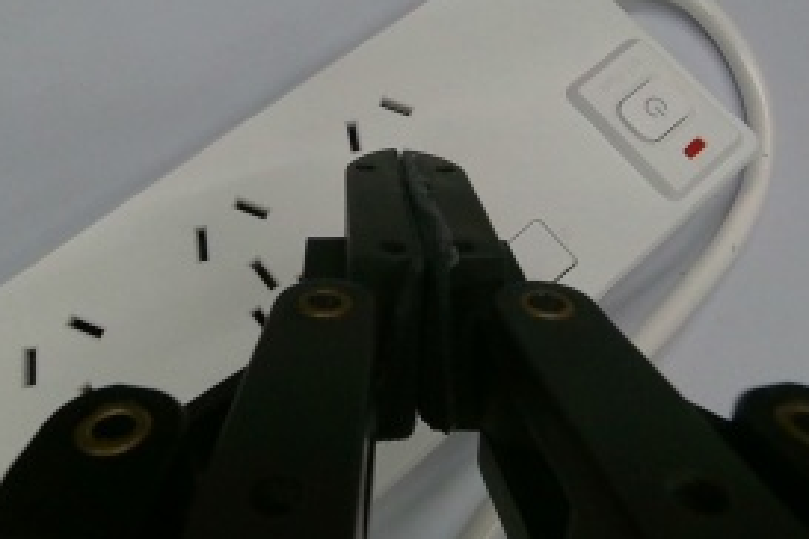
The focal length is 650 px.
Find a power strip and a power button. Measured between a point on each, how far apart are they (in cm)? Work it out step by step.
Power strip: at (514, 81), depth ≈ 16.4 cm
Power button: at (653, 108), depth ≈ 16.0 cm
Offset across the image ≈ 3.5 cm
Depth offset = 16.4 − 16.0 = 0.4 cm
Total distance = √(offset across the image² + depth offset²) = √(3.5² + 0.4²) = 3.5 cm
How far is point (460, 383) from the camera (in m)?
0.082
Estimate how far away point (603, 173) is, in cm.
15.6
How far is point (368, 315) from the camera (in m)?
0.072
